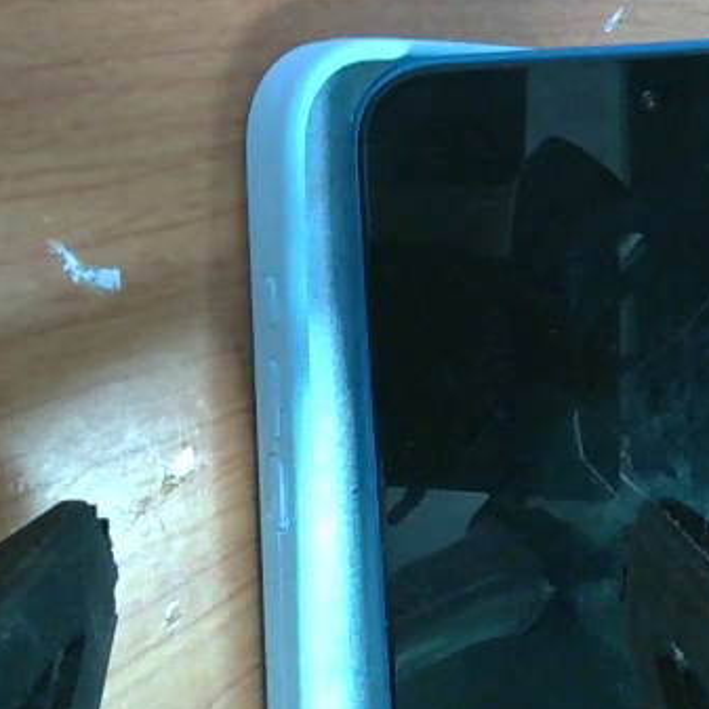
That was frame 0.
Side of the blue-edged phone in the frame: right.
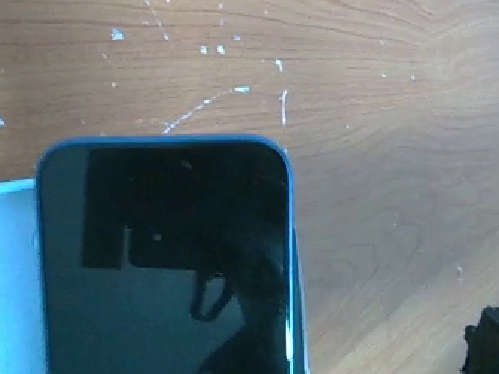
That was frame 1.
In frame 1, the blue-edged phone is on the left.
